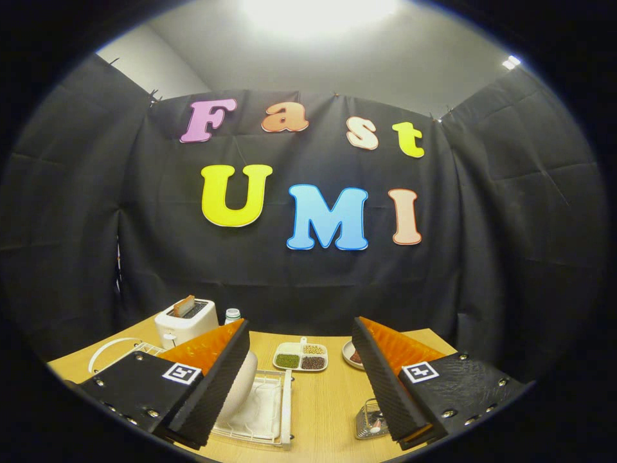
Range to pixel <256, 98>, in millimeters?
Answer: Approx. 900 mm.
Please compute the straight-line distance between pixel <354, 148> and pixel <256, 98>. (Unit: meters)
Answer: Approx. 0.617 m.
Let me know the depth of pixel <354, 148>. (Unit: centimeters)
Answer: Approx. 93.6 cm.
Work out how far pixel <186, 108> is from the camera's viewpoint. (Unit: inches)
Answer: Approx. 31.9 in.
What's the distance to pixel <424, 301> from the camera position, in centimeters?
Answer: Approx. 85.7 cm.
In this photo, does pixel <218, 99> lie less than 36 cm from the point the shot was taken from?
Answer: No.
